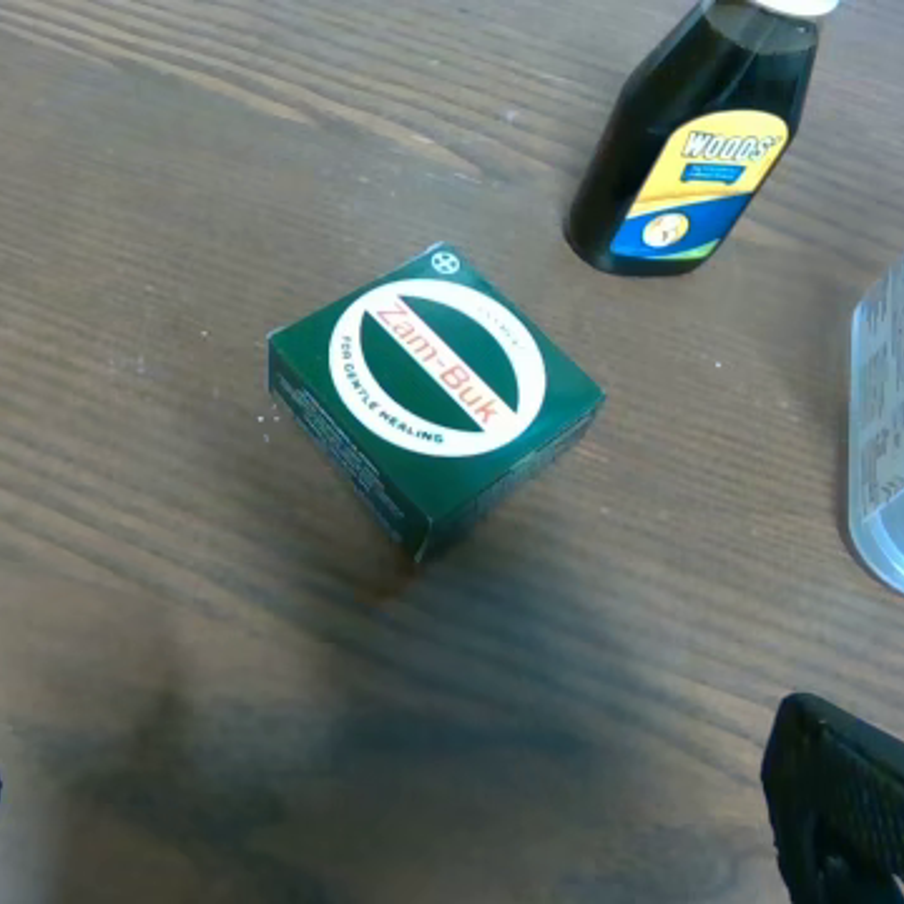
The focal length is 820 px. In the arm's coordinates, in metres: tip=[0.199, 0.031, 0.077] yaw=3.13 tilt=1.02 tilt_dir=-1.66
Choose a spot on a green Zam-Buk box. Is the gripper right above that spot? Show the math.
Green Zam-Buk box: pixel (440, 400)
Spot straight below the gripper: (295, 840)
Offset right in the image ≈ 0.029 m
Offset up in the image ≈ 0.098 m
Image right, in the arm's axes = (cos(yaw), sin(yaw)) = (cos(3.13), sin(3.13)) = (-1.000, 0.012)
Image up, in the arm's axes = (-sin(yaw), cos(yaw)) = (-0.012, -1.000)
Move = offset right · image right + offset up · image up = 0.029 · (-1.000, 0.012) + 0.098 · (-0.012, -1.000) = (-0.030, -0.098) m
Goal = tip + move = (0.199, 0.031) + (-0.030, -0.098) = (0.169, -0.067) m
Distance to move = √((-0.030)² + (-0.098)²) = 0.102 m
Lined up (within 0.02 m)? 0.102 ≥ 0.02, so no
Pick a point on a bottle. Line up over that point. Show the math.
Bottle: pixel (701, 126)
Spot straight below the gripper: (295, 840)
Offset right in the image ≈ 0.097 m
Offset up in the image ≈ 0.173 m
Image right, in the arm's axes = (cos(yaw), sin(yaw)) = (cos(3.13), sin(3.13)) = (-1.000, 0.012)
Image up, in the arm's axes = (-sin(yaw), cos(yaw)) = (-0.012, -1.000)
Move = offset right · image right + offset up · image up = 0.097 · (-1.000, 0.012) + 0.173 · (-0.012, -1.000) = (-0.099, -0.172) m
Goal = tip + move = (0.199, 0.031) + (-0.099, -0.172) = (0.100, -0.141) m
Distance to move = √((-0.099)² + (-0.172)²) = 0.198 m
Lined up already (within 0.02 m)? 0.198 ≥ 0.02, so no
